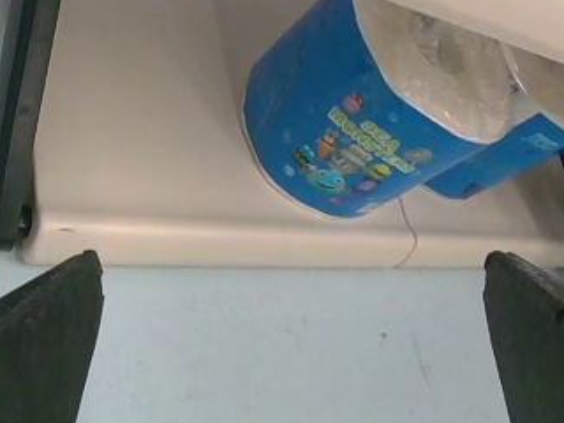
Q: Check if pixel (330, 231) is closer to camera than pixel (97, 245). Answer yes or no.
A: no
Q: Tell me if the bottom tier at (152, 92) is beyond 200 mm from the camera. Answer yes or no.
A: yes
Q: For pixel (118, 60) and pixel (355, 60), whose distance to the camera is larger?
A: pixel (118, 60)
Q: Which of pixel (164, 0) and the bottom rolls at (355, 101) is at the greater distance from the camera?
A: pixel (164, 0)
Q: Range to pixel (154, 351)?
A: roughly 331 mm
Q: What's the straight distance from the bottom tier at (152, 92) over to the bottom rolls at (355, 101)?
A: roughly 112 mm
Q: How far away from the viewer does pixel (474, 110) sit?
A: roughly 332 mm
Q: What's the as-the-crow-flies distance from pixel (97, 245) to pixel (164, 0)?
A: roughly 158 mm
